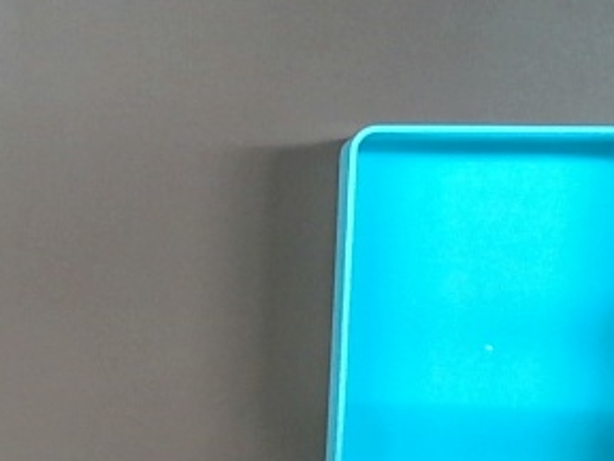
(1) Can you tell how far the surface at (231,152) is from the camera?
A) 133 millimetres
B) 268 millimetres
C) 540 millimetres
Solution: C)
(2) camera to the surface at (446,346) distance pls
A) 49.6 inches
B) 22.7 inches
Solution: B)
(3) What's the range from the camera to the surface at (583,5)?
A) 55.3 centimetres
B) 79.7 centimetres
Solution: A)
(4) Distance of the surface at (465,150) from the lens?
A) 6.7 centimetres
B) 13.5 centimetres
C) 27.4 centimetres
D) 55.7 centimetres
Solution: D)
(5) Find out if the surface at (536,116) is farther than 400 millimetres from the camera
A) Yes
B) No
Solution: A)
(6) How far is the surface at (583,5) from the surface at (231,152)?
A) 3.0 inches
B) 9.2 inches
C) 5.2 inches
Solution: B)
